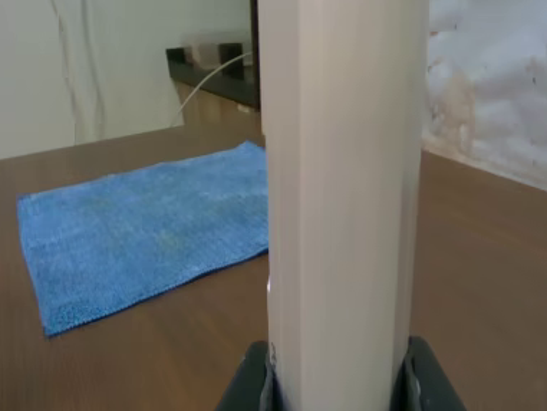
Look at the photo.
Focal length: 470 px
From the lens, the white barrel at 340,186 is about 62 millimetres away.
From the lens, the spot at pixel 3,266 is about 450 millimetres away.
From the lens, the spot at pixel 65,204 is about 557 millimetres away.
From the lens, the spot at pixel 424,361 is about 74 millimetres away.
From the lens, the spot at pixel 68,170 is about 672 millimetres away.
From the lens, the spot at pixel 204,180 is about 587 millimetres away.
